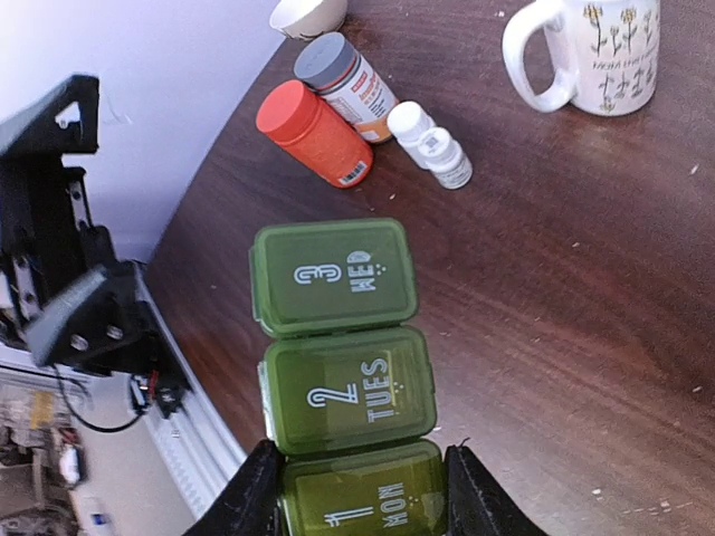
Compute the depth of point x=179, y=288 in camera coordinates. about 47.8 cm
Tell me the distance from the viewpoint to point x=237, y=46. about 54.3 cm
How far back from the lens is point x=616, y=501? about 16.8 cm
Check whether point x=596, y=264 lies at a greater depth than point x=389, y=192. Reply YES or NO. NO
How far apart, point to point, are point x=616, y=501 and point x=237, y=46? about 73.9 cm
So how far away from us is point x=554, y=370 in this picture? about 21.9 cm
Please report the distance between the lens and point x=636, y=407. about 18.2 cm
